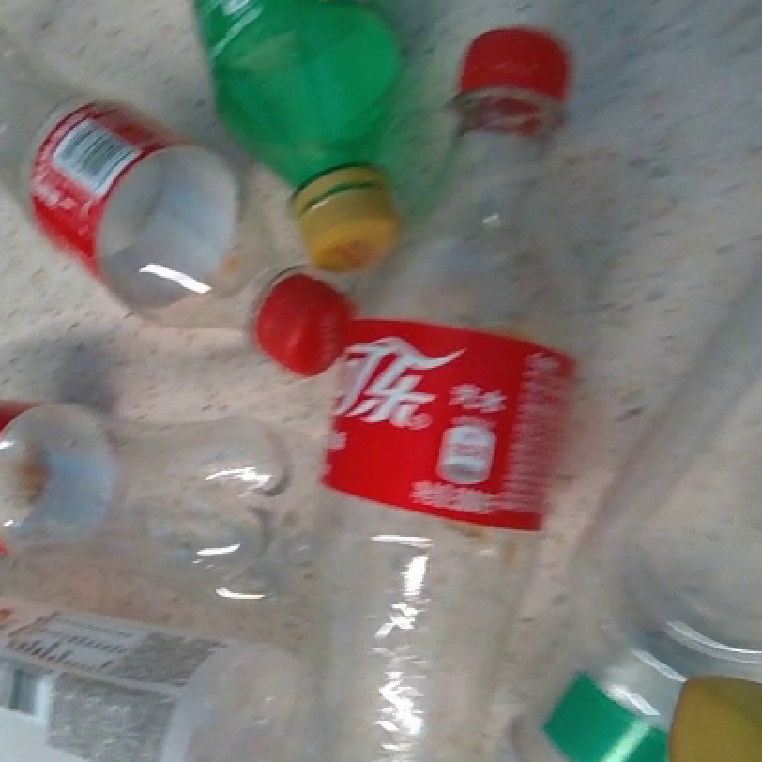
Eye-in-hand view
Looking from the camera, on which side of the green bottle at pixel x=303, y=57 would you fail to find the tall bottle at pixel x=457, y=370, right or left?
1) right
2) left
2
To approach the green bottle at pixel x=303, y=57 from the side away from the tall bottle at pixel x=457, y=370, do I come in from the left or right, in the camera view?
1) left
2) right
1
